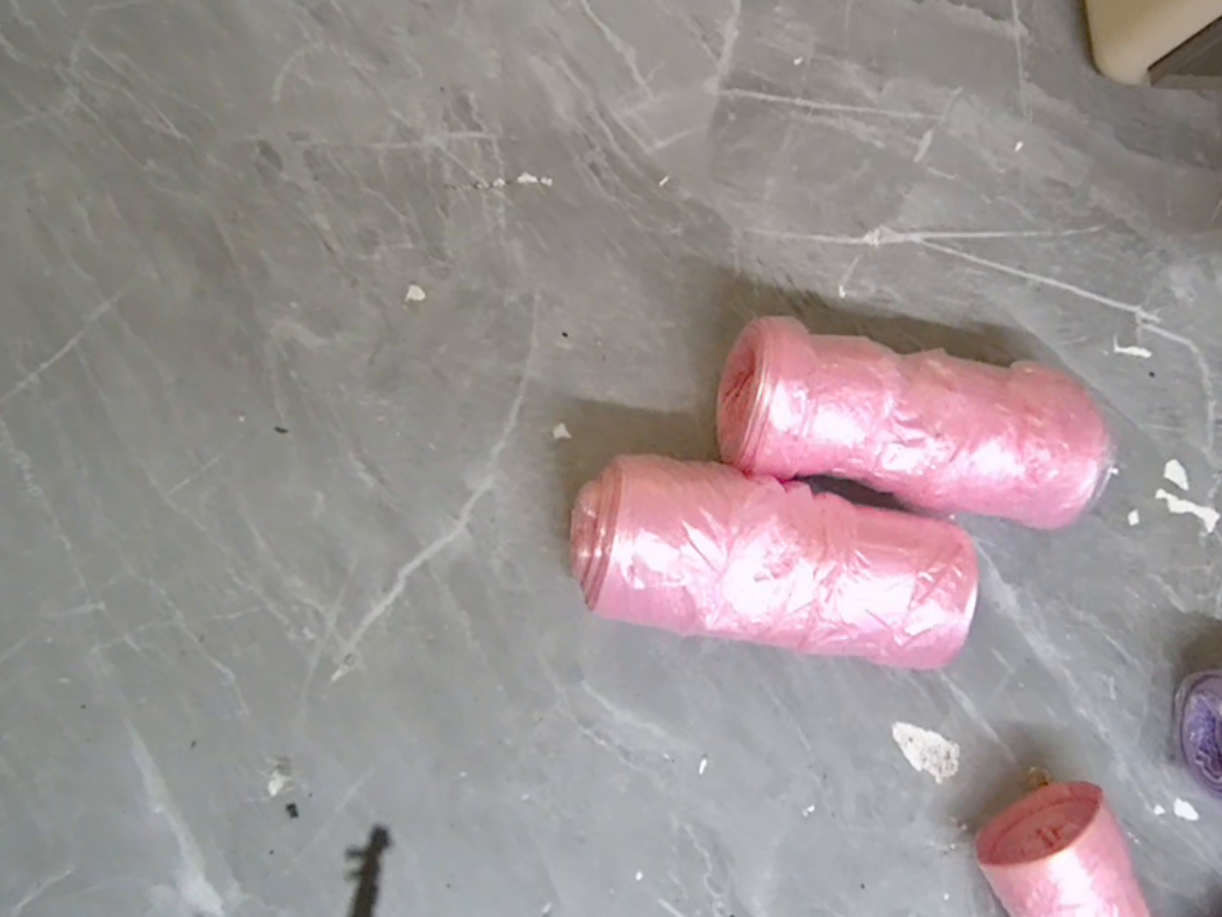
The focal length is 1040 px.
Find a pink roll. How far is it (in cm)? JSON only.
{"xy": [963, 436], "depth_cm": 26.7}
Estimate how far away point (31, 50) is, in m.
0.248
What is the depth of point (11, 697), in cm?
23.0
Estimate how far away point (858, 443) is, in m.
0.262
